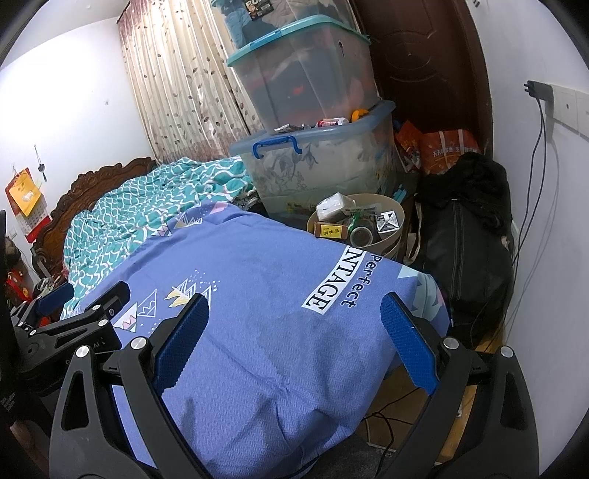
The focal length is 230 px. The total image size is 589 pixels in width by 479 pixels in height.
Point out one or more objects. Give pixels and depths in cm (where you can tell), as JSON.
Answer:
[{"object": "tape roll", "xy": [362, 236], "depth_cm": 40.2}, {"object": "round beige trash bin", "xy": [395, 216], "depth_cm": 41.8}, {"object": "floor", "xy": [389, 415]}, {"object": "yellow-labelled box", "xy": [329, 230], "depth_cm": 40.2}, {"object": "white tissue pack", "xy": [335, 203], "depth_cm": 43.7}, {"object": "black bag", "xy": [467, 236], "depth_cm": 56.6}]

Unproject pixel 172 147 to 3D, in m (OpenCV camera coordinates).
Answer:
(-1.230, -0.903, 1.916)

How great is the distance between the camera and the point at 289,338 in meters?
0.258

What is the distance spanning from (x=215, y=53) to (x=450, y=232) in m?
1.671

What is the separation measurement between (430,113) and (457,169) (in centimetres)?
51.9

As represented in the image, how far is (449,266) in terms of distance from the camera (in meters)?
0.549

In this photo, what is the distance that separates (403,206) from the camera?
2.708 feet

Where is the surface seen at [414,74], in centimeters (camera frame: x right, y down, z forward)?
(67.9, -92.3, 90.4)

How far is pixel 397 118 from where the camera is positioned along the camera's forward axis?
1106 millimetres

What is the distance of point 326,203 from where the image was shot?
0.449 m

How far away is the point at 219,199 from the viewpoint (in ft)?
2.539

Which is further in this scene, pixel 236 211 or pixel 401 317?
pixel 236 211

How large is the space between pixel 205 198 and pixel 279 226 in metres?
0.548

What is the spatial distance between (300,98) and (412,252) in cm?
57.3

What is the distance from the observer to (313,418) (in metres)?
0.169

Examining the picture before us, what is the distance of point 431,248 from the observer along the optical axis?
61.8cm

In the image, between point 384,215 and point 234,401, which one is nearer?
point 234,401

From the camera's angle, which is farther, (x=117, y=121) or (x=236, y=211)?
(x=117, y=121)
